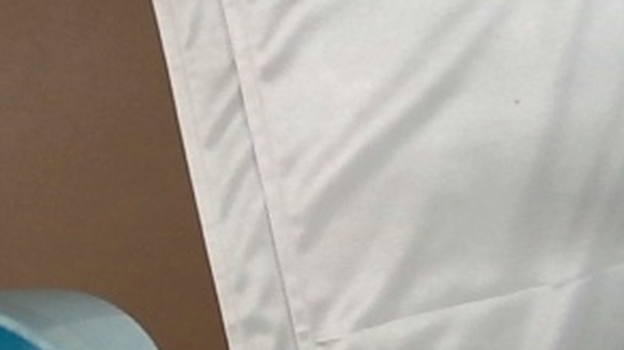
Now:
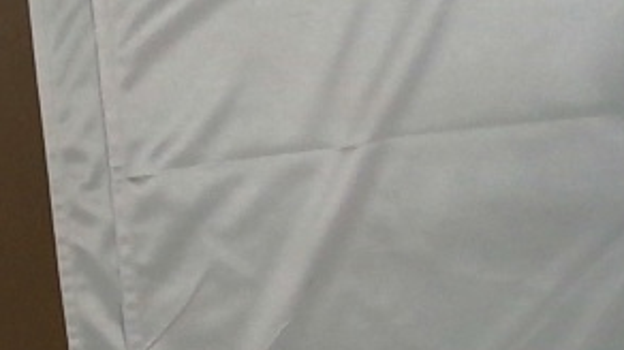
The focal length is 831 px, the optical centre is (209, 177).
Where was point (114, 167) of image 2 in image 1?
[300, 333]
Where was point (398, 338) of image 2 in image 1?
out of view
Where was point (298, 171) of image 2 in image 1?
[505, 316]
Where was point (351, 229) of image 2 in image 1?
out of view
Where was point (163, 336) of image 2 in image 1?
out of view
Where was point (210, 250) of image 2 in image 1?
out of view
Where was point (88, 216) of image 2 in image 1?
out of view
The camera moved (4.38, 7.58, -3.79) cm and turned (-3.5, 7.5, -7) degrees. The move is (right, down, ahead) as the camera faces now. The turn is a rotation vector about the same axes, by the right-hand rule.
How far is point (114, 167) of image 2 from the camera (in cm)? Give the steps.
Same point in image 1: (300, 333)
Lens distortion: small
With the camera's turn undone = (300, 333) rotated by (3.5, -7.5, 7) degrees = (174, 284)
Disparity in y = 284 - 167 = 117 px
Pixels from centre = 284 - 177 = 107 px
Depth = (focal length · move down - pixels from centre · move ahead) / disparity = (831 · 7.58 - 107 · (-3.79)) / 117 = (6298.98 - (-405.53)) / 117 = 6704.51 / 117 = 57.3 cm
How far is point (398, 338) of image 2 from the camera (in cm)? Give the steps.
Same point in image 1: out of view, so can't triangulate
Depth by eye ≈ 59.8 cm
